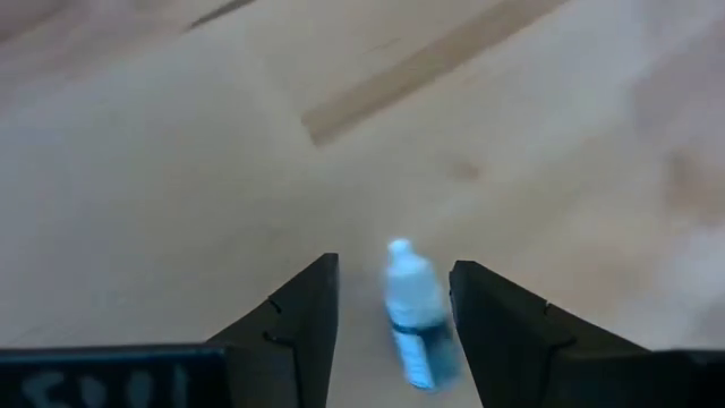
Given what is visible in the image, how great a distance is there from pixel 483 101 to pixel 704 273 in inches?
7.52

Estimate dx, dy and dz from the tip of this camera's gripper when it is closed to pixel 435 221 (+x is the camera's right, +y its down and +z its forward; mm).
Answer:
(16, -15, 25)

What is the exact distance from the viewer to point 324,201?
0.117 m

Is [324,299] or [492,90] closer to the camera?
[324,299]

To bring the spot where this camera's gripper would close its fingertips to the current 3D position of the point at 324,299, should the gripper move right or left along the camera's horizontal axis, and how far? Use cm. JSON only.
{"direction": "left", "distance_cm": 1.9}

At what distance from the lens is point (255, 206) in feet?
0.354

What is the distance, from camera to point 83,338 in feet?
0.304

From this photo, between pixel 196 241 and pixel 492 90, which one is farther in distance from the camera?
pixel 492 90

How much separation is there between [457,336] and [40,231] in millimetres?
119

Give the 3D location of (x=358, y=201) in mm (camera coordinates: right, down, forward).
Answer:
(-2, -3, 121)

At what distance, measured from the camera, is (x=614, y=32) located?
0.548 ft

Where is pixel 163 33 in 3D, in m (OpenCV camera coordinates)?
(-0.053, -0.046, 0.095)

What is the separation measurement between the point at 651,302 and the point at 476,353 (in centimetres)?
16.9

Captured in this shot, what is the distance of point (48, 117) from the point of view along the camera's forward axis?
0.283ft

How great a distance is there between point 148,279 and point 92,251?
0.015 metres

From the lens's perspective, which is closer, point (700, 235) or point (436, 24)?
point (436, 24)

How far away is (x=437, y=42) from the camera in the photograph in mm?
129

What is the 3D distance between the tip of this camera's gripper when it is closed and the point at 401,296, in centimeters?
1.3

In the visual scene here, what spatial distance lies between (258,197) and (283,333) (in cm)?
5.6

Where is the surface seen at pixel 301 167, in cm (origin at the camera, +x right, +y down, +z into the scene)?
(-2.0, -1.3, 11.3)

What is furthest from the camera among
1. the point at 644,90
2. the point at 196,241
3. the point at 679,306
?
the point at 679,306

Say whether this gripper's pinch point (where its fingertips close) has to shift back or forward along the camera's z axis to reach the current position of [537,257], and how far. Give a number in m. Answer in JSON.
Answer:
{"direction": "forward", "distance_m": 0.049}

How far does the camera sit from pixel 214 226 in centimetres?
10.4

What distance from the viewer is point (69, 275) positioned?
0.090 m

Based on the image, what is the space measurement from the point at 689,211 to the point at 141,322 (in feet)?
0.875

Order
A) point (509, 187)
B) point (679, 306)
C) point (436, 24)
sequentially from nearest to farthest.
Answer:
point (436, 24) → point (509, 187) → point (679, 306)

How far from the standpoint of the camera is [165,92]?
0.096 metres
